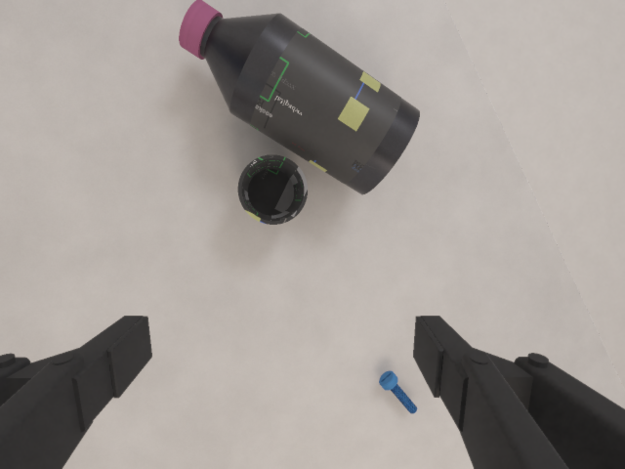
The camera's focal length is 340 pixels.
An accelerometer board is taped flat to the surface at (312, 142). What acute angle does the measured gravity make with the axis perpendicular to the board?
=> 53°
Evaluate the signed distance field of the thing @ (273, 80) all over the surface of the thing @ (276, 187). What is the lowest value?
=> 0.7 centimetres
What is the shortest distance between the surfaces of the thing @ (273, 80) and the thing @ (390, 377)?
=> 15.1 centimetres
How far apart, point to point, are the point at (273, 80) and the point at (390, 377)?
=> 23.7 centimetres
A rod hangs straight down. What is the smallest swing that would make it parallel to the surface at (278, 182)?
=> 90°
